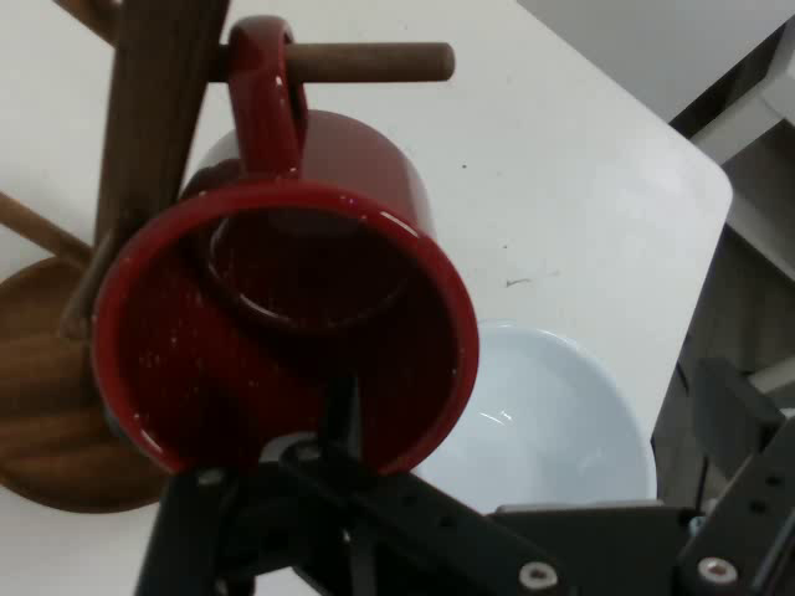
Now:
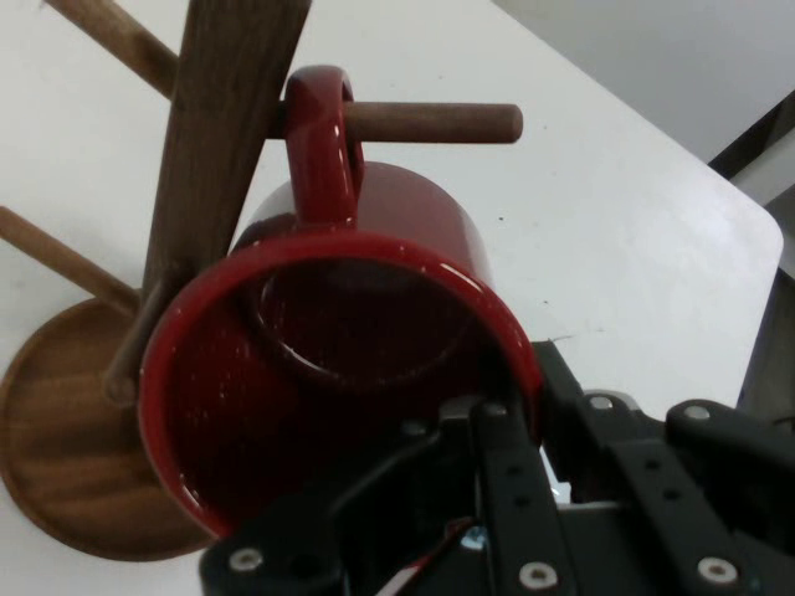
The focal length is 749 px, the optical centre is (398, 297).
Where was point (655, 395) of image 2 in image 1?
[601, 336]
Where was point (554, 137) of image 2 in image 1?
[517, 88]
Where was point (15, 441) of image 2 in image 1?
out of view
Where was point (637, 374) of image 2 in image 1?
[589, 315]
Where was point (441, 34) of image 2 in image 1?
out of view
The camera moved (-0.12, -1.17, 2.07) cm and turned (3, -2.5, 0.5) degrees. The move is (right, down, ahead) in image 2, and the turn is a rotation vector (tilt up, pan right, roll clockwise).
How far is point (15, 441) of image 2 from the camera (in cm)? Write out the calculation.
Match in image 1: out of view, so can't triangulate
Depth by eye ≈ 32.6 cm
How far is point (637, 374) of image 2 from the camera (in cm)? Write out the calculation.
Match in image 1: (589, 315)
Lens distortion: small
Corrected for the turn = (589, 315) rotated by (-3, 2.5, -0.5) degrees = (625, 353)
Disparity in y = 353 − 374 = -21 px
Pixels from centre = 353 − 297 = 56 px
Depth = (focal length × move down − pixels from centre × move ahead) / disparity = (749 × (-1.17) − 56 × 2.07) / (-21) = (-876.33 − 115.92) / (-21) = -992.25 / (-21) = 47.2 cm
